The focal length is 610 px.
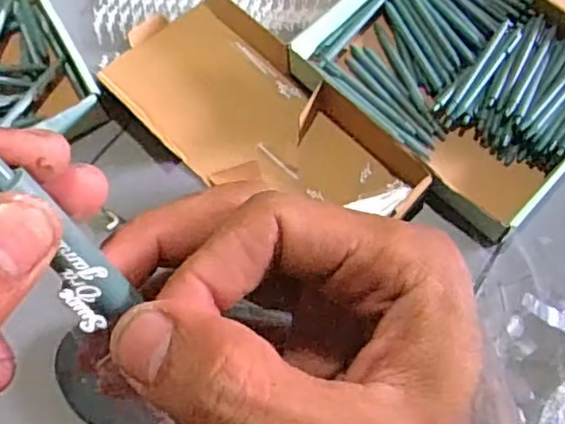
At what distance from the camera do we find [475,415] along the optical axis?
14.3 cm

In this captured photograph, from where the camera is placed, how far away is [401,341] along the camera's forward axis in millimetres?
149

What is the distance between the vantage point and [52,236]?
135 mm

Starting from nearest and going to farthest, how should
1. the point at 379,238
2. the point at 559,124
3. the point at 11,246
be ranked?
1. the point at 11,246
2. the point at 379,238
3. the point at 559,124

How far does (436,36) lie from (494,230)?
0.243 metres

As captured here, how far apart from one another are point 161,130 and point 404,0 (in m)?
0.310

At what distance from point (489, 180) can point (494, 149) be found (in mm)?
33

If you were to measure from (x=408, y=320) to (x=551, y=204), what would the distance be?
51.8 cm

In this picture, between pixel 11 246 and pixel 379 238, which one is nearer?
pixel 11 246

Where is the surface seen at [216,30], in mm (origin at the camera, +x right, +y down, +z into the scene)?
(-76, -211, 710)

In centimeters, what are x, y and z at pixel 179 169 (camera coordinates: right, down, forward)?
(-10.6, -4.6, 65.4)

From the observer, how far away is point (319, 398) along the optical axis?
0.442 feet

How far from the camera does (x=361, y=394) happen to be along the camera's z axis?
0.140 metres

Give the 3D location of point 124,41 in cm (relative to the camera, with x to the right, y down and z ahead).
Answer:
(-18.0, -19.6, 71.5)

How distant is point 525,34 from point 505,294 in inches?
11.17

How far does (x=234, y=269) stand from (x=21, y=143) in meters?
0.057

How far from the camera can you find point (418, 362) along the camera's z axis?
14.6 cm

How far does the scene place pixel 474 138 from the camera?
2.060 ft

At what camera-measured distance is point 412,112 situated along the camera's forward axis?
638 millimetres

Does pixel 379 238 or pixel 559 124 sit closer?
pixel 379 238

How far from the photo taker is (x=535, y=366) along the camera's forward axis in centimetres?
54.5

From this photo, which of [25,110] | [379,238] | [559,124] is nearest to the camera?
[379,238]

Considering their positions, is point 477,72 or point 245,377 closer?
point 245,377
